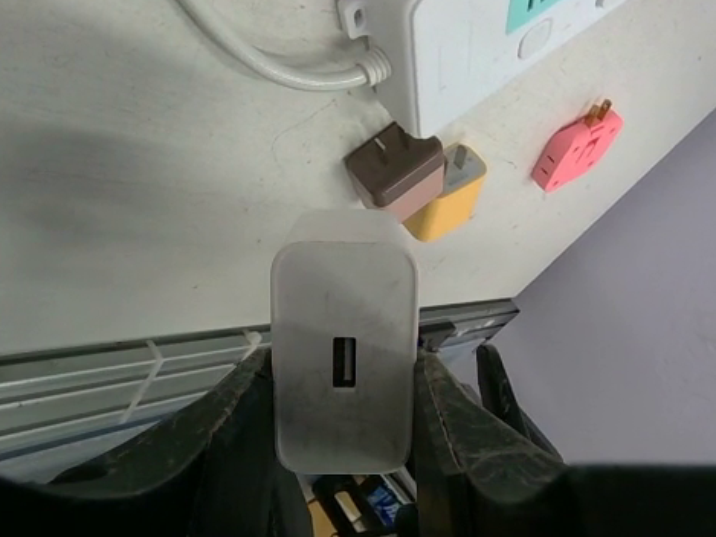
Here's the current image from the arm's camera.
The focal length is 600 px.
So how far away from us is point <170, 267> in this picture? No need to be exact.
About 27 centimeters.
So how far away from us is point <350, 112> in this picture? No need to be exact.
About 26 centimeters.
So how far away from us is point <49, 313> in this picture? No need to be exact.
About 24 centimeters.
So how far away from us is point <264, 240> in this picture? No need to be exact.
About 30 centimeters.
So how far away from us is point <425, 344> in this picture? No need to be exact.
About 62 centimeters.
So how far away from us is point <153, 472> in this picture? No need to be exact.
About 7 centimeters.
